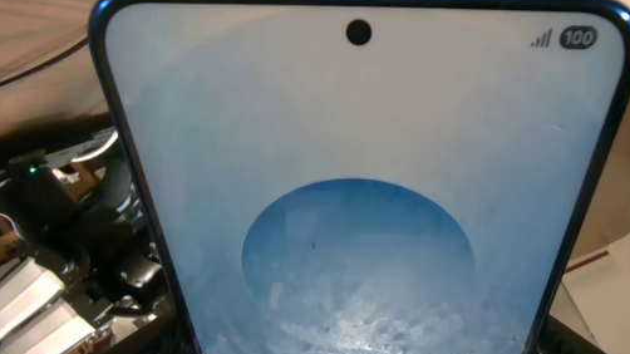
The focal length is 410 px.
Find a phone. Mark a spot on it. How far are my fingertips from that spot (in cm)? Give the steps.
Where the fingertips would meet: pixel (359, 331), depth ≈ 9.5 cm
Phone: pixel (367, 128), depth ≈ 6.8 cm
Forward = object depth - fingertip depth = 6.8 - 9.5 = -2.7 cm
Right of the fingertips ≈ 0.2 cm
Down from the fingertips ≈ -4.4 cm
Distance = sqrt(forward^2 + right^2 + down^2) = sqrt((-2.7)^2 + 0.2^2 + (-4.4)^2) = 5.2 cm
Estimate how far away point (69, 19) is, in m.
0.300
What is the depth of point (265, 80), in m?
0.065
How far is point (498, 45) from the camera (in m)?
0.061
